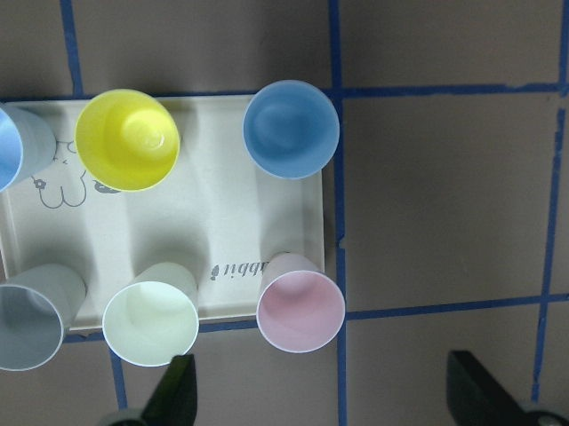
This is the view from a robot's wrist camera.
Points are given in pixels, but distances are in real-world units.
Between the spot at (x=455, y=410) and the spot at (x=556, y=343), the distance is 39.7 cm.
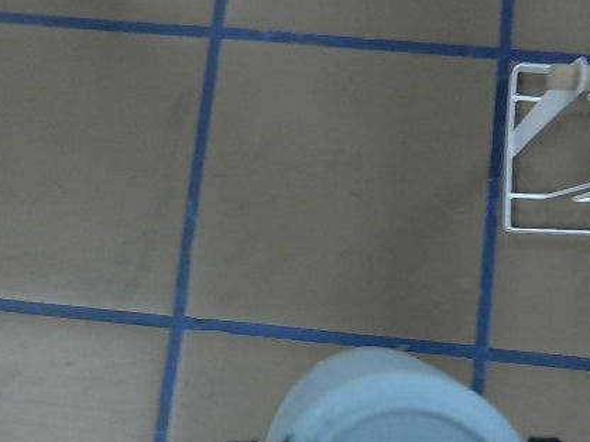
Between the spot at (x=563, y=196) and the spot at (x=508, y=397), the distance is 16.1 cm.
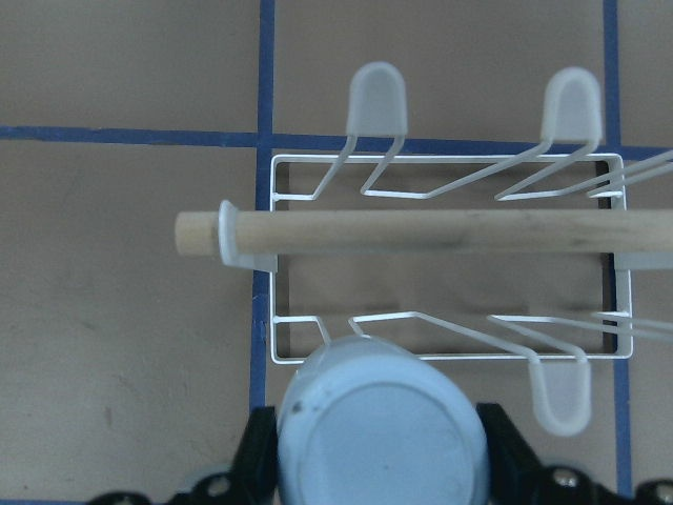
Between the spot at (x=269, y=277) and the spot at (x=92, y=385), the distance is 13.2 cm.
